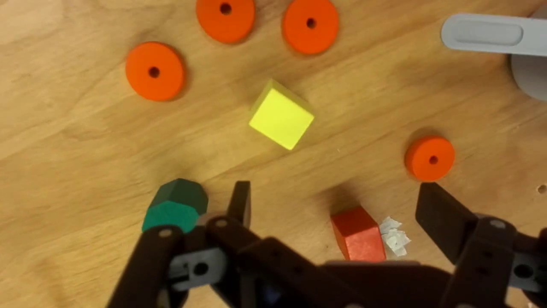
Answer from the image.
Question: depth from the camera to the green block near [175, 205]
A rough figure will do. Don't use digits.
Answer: Eight inches.

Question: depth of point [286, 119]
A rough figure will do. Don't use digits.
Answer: Eight inches.

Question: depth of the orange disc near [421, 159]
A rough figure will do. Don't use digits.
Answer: Ten inches.

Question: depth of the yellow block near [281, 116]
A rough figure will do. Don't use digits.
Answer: Eight inches.

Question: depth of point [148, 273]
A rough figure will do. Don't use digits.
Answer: Three inches.

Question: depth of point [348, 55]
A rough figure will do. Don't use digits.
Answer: Nine inches.

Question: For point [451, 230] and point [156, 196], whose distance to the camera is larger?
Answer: Point [156, 196].

